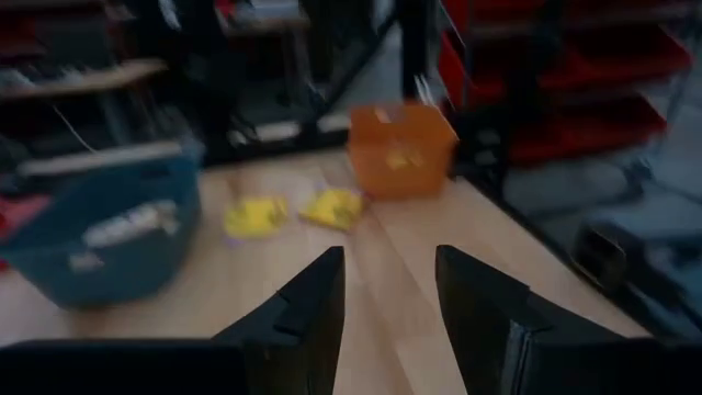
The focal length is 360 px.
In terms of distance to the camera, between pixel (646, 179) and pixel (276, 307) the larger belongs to pixel (646, 179).
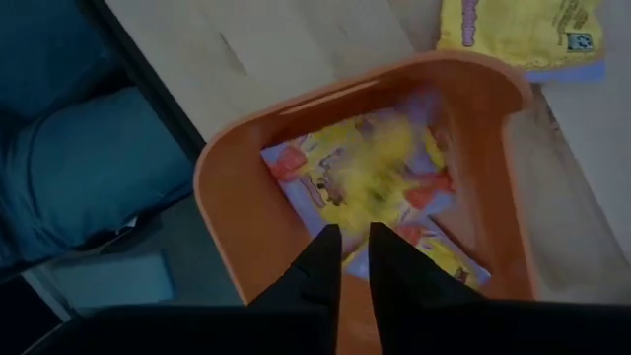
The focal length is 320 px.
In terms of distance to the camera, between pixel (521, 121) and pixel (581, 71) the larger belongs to pixel (521, 121).
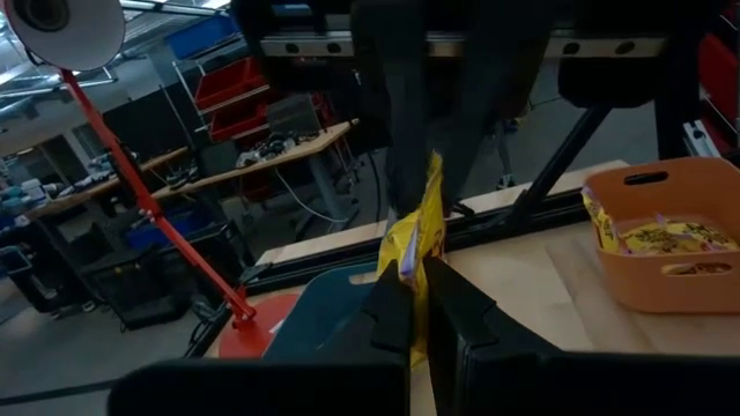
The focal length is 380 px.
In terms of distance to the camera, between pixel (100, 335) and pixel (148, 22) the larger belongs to pixel (148, 22).
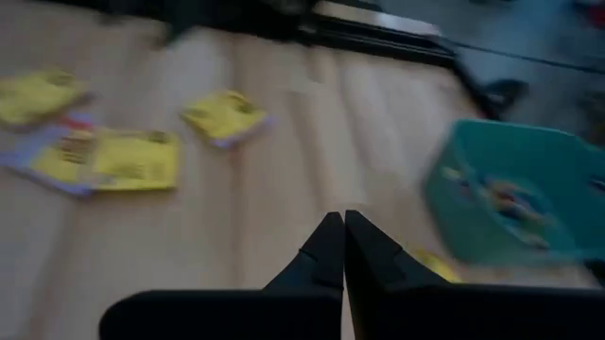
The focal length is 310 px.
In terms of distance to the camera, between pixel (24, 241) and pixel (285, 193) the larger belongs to pixel (285, 193).
